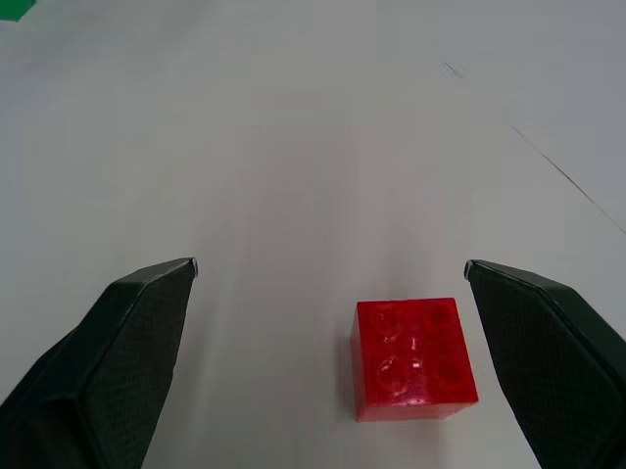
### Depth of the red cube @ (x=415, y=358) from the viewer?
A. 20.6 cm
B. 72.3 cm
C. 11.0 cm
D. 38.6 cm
C. 11.0 cm

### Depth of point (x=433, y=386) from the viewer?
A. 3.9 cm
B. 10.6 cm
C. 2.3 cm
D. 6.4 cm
B. 10.6 cm

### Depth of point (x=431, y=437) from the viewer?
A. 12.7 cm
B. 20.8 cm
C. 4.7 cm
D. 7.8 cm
A. 12.7 cm

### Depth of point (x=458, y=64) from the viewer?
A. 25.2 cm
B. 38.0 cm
A. 25.2 cm

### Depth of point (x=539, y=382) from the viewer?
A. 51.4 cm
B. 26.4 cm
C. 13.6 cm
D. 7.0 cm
D. 7.0 cm

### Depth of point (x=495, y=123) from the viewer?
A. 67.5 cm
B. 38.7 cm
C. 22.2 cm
C. 22.2 cm

